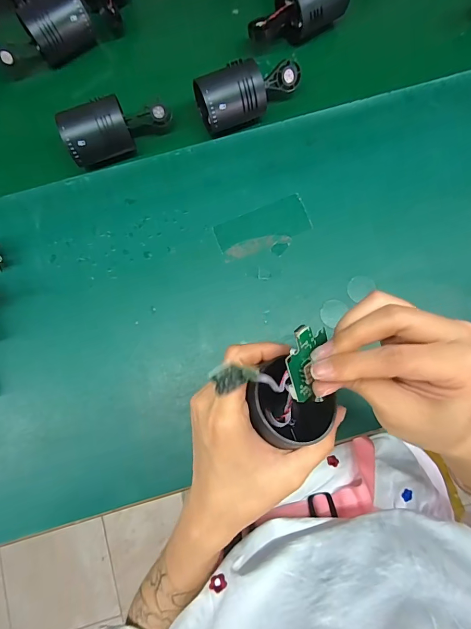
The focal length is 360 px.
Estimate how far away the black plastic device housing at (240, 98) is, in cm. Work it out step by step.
Edge pixels: (199, 113), (300, 68)
Physical size: about 11.9 cm
Size in pixels = sqrt((300 - 199)^2 + (113 - 68)^2) = 111 px
Depth = focal length * physical size / size in pixels = 360 * 11.9 / 111 = 38.6 cm
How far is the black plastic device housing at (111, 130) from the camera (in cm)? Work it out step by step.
Edge pixels: (65, 145), (169, 110)
Physical size: about 11.9 cm
Size in pixels = sqrt((169 - 65)^2 + (145 - 110)^2) = 110 px
Depth = focal length * physical size / size in pixels = 360 * 11.9 / 110 = 38.9 cm
